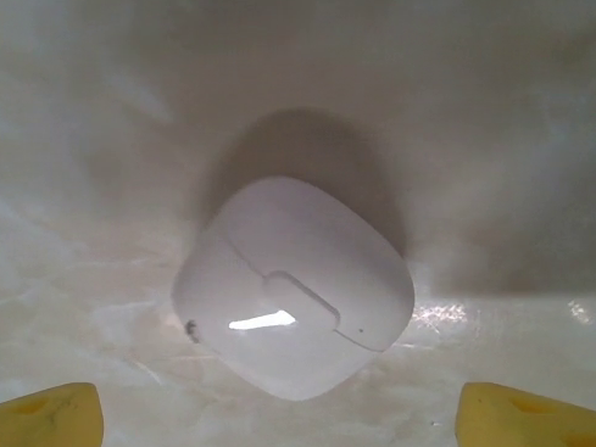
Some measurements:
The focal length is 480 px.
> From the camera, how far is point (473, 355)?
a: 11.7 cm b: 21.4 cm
a
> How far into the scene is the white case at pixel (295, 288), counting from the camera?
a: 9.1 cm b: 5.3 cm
a
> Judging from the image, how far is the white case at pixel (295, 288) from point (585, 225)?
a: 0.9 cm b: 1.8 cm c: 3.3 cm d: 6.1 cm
d
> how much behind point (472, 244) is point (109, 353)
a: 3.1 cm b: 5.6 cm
a
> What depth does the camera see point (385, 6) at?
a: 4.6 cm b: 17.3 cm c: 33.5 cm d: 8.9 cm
d
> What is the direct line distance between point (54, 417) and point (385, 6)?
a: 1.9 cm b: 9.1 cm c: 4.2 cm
b
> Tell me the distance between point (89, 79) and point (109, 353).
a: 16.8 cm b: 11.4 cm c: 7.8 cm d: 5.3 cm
c
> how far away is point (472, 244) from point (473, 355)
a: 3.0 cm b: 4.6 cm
a
